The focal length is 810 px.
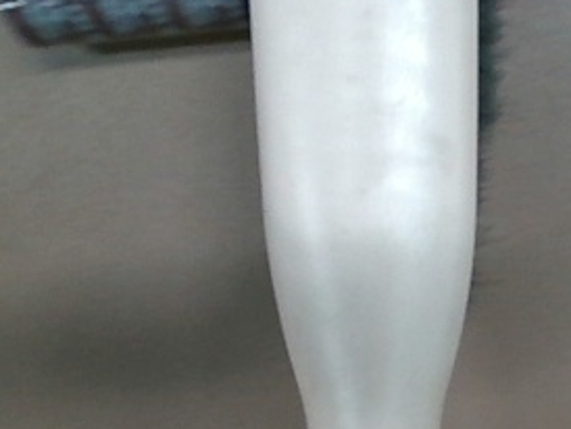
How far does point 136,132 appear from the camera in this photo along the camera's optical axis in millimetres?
199

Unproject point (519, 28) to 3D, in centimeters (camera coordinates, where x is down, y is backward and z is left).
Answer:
(-4.1, -17.6, -5.1)

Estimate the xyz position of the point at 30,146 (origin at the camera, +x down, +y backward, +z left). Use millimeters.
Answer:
(-15, -206, 59)

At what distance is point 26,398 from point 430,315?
0.12 metres

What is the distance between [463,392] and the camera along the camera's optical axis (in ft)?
0.61

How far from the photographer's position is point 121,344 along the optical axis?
20.5cm

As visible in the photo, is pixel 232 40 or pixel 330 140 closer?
pixel 330 140

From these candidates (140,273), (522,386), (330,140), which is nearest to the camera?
(330,140)

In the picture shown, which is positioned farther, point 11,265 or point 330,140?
point 11,265

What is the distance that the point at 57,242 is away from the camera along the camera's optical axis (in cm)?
20.6

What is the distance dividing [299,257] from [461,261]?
0.03m

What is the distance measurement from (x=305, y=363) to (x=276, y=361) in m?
0.06

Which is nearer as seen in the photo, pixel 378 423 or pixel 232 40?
pixel 378 423

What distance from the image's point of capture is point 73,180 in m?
0.20

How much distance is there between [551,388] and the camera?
180 millimetres

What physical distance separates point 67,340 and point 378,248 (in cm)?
10.7

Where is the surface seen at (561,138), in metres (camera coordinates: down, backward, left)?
(-0.017, -0.176, -0.061)

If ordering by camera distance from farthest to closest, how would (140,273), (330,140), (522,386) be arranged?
1. (140,273)
2. (522,386)
3. (330,140)

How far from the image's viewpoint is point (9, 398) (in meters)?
0.21

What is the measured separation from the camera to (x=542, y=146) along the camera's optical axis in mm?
177

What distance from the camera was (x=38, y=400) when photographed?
8.32 inches

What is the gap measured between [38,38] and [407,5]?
3.34 inches

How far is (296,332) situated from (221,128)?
72mm
